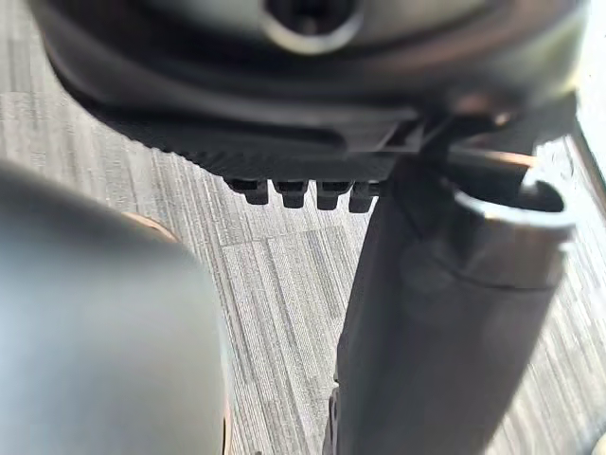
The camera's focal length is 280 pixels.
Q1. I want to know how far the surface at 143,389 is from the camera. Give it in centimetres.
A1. 14.5 cm.

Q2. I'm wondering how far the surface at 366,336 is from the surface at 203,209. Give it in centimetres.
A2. 60.2 cm.

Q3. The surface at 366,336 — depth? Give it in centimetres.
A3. 6.0 cm.

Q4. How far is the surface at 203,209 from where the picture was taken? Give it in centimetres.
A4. 60.1 cm.

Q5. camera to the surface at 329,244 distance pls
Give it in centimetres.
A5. 71.0 cm.

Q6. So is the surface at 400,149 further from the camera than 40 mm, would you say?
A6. Yes.

